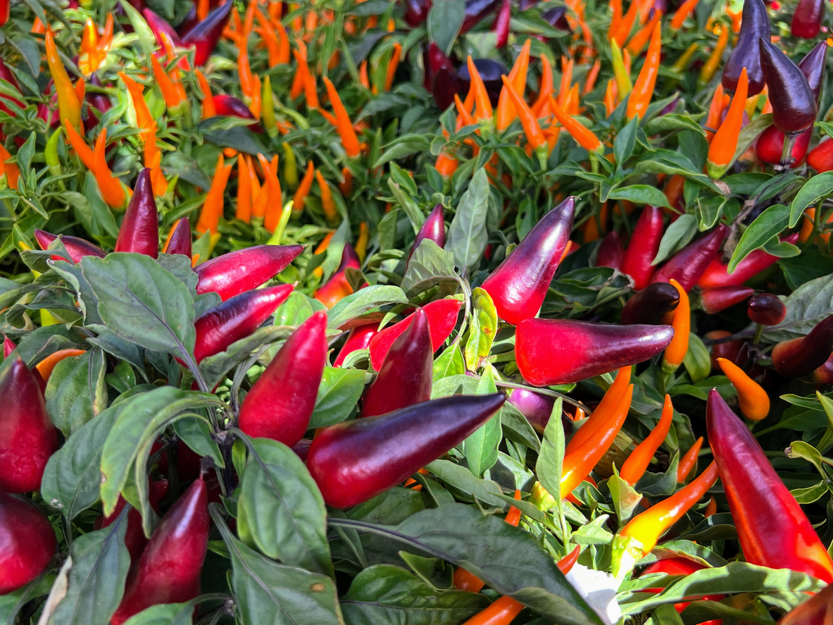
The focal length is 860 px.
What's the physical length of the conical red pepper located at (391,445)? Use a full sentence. At full length, the conical red pepper located at (391,445) measures close to 0.05 metres.
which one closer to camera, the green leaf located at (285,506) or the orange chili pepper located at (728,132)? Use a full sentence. Between the green leaf located at (285,506) and the orange chili pepper located at (728,132), the one closer to the camera is the green leaf.
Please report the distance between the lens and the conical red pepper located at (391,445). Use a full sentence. The conical red pepper located at (391,445) is at a depth of 0.20 metres.
